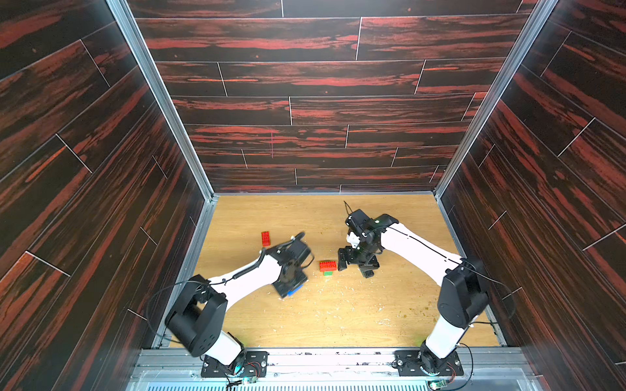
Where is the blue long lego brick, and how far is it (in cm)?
(290, 293), 85.1 cm
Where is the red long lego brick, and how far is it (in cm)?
(327, 266), 90.6 cm
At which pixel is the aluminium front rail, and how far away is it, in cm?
(340, 362), 76.7 cm
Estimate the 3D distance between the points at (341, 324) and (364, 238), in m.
0.37
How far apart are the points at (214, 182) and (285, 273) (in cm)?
78.5
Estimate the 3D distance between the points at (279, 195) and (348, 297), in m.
0.61
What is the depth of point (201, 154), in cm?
108.1
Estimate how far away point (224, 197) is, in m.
1.22
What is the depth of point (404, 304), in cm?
87.8
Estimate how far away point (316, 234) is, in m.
1.07
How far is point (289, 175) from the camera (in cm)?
115.4
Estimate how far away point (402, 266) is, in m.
0.97
